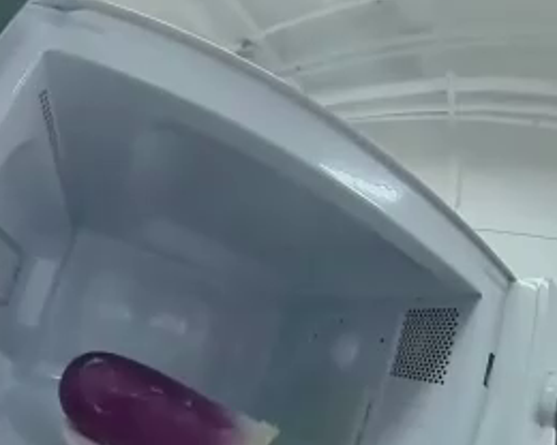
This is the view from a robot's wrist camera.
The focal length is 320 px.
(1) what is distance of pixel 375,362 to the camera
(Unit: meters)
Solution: Around 0.252 m.
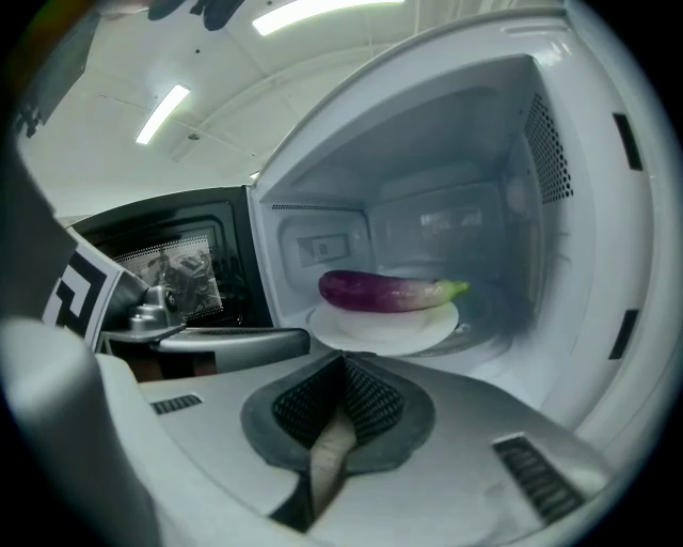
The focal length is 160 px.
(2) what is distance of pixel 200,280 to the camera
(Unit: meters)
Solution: Around 0.178 m.
